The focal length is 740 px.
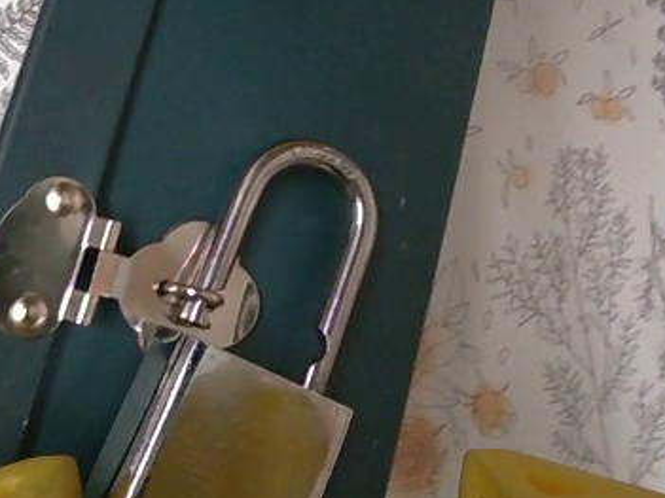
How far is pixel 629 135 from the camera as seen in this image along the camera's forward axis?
12.76 inches

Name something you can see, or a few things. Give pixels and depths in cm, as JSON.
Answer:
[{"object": "padlock", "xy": [239, 455], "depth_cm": 10.9}]

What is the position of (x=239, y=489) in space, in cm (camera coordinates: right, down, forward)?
(-1.4, 3.5, 10.9)

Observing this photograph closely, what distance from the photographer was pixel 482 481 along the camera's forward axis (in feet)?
0.291

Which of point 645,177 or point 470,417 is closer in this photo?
point 470,417

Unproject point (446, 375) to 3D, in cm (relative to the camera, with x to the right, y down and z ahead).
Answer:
(4.1, 4.6, 28.0)

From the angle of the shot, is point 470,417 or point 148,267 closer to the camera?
point 148,267

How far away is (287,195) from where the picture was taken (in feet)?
0.404

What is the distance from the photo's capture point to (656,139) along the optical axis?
1.086 feet

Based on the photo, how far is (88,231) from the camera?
10.5cm

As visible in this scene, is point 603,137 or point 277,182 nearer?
point 277,182

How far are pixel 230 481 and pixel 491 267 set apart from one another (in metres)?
0.199

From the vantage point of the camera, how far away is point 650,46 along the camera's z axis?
331 mm

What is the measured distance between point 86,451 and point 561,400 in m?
0.234

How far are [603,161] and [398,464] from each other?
0.151m

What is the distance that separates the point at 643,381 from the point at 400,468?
119mm

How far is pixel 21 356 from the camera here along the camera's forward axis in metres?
0.102

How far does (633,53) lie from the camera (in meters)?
0.327
